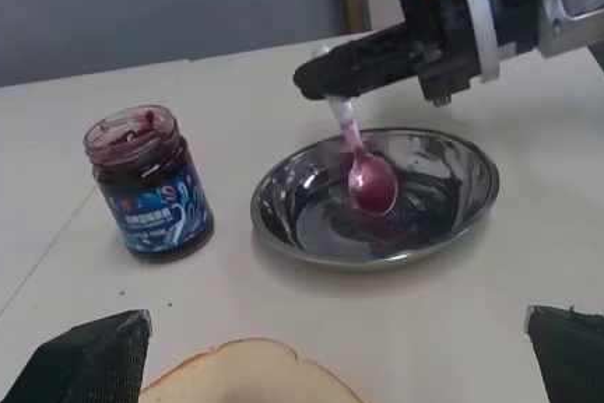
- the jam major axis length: 9 centimetres
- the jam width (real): 5 centimetres
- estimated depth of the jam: 30 centimetres
